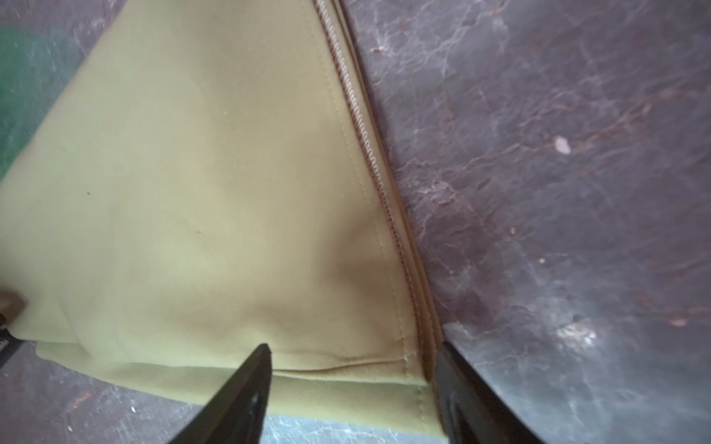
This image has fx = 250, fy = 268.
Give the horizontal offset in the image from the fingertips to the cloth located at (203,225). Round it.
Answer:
left by 8cm
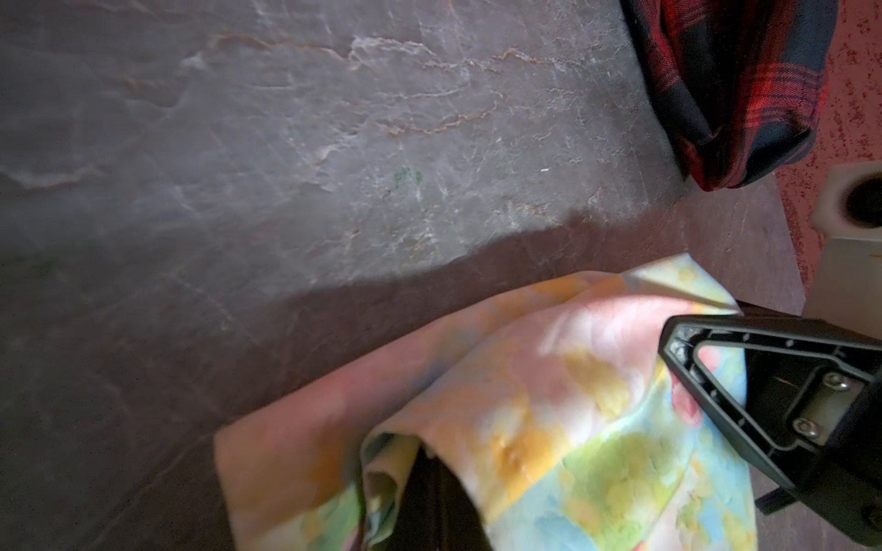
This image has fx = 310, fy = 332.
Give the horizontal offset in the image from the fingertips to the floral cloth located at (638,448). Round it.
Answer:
right by 7cm
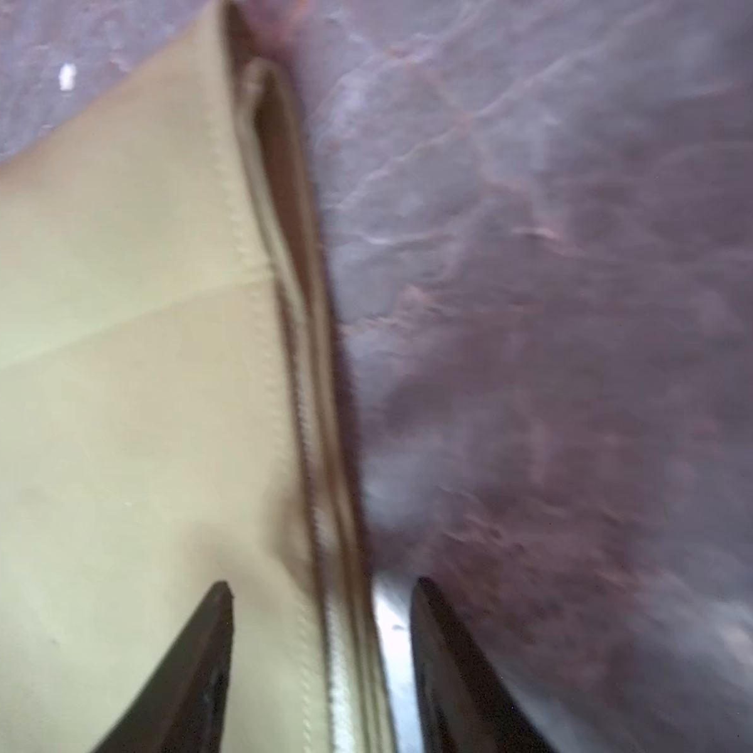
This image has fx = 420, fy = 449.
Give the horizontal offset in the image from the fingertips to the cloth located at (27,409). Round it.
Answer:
left by 9cm
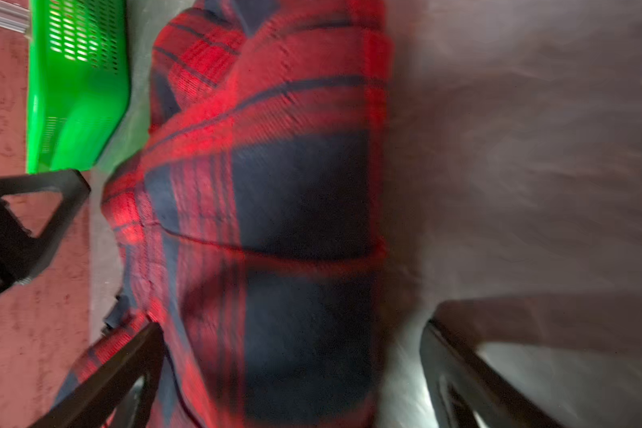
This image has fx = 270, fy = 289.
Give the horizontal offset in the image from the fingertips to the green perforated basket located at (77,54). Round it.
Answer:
left by 24cm
